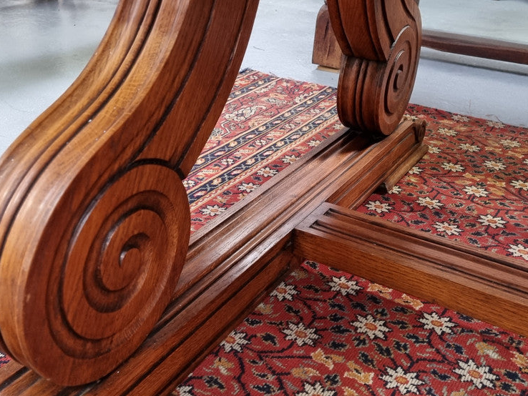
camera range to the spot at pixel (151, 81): 1.07 metres
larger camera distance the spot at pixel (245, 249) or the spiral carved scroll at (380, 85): the spiral carved scroll at (380, 85)
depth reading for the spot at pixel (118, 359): 1.12 metres
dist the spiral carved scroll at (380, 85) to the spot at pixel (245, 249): 0.42 metres
